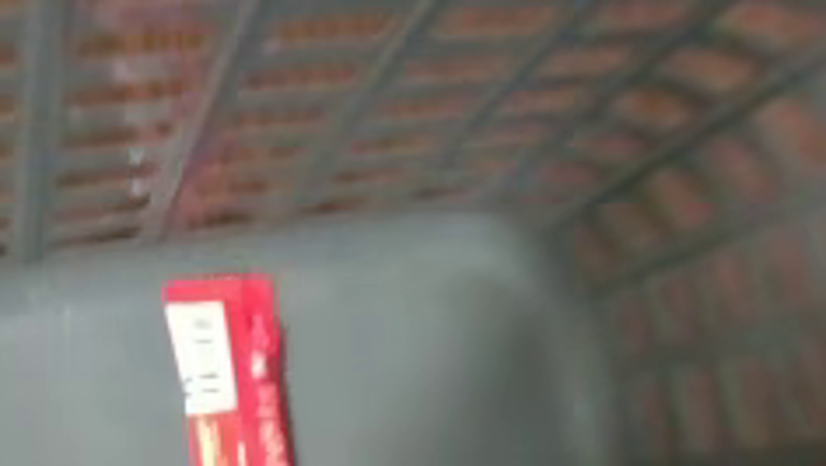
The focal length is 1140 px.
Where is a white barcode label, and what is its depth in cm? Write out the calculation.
Location: (197, 320)
Endpoints: (195, 306), (211, 410)
Size in pixels = sqrt((211 - 195)^2 + (410 - 306)^2) = 105 px
True size ≈ 3.1 cm
Depth = focal length * true size / size in pixels = 1140 * 3.1 / 105 = 33.7 cm
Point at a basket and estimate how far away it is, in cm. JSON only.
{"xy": [813, 124], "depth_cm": 27.4}
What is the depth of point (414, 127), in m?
0.282
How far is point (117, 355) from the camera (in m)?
0.333
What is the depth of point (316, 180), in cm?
30.5
